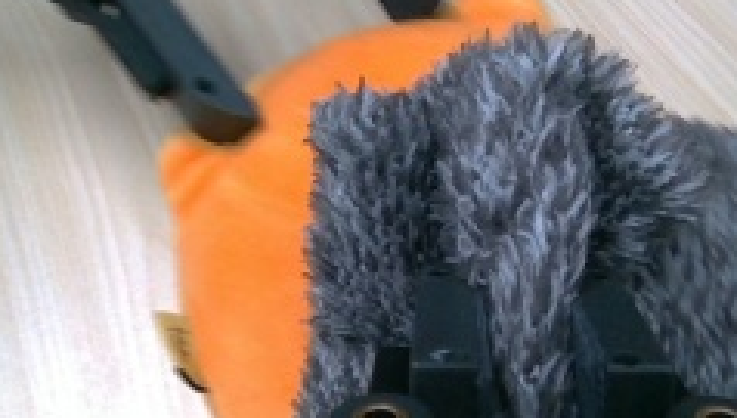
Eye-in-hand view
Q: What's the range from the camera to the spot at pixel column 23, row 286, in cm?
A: 23.6
